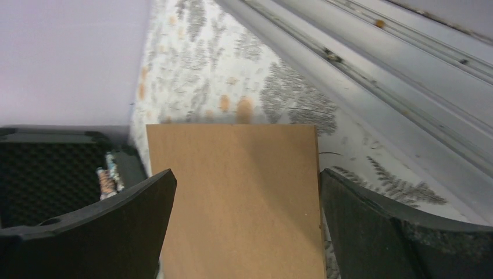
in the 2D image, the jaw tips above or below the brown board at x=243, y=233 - above
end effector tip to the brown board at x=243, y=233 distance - 10.1 centimeters
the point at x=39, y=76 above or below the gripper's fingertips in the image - above
